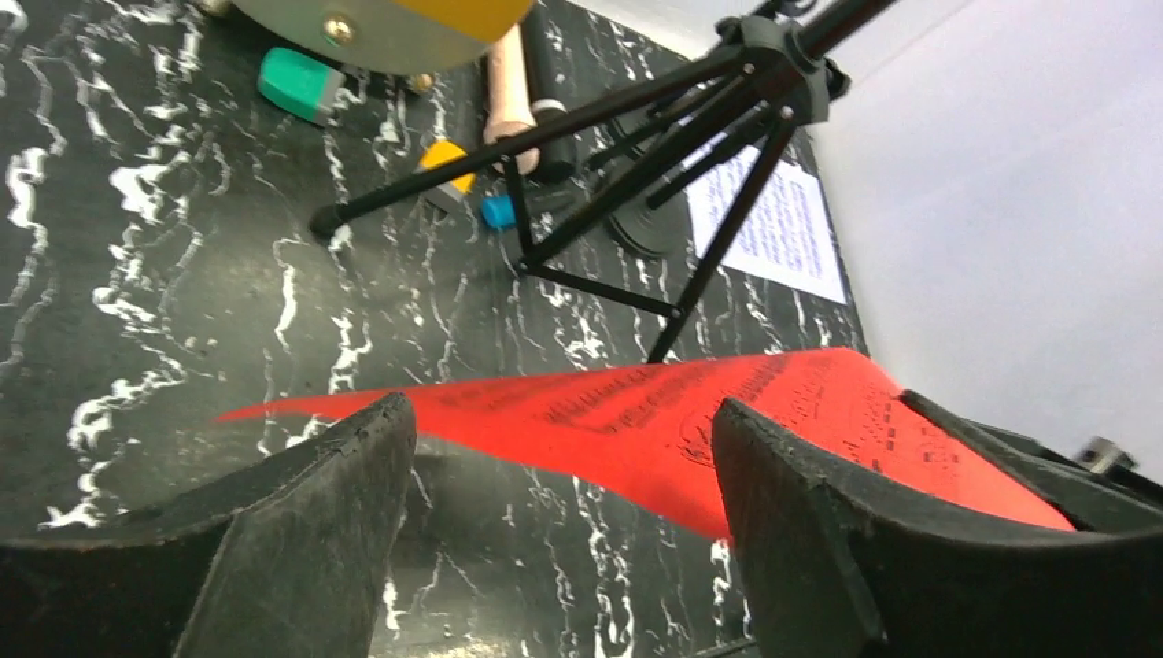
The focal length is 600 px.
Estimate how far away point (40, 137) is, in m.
0.35
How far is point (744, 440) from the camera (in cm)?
12.0
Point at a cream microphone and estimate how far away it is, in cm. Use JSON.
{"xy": [510, 74], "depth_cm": 54.9}
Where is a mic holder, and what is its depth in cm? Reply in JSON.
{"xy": [768, 74], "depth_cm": 30.4}
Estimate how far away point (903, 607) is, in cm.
6.3
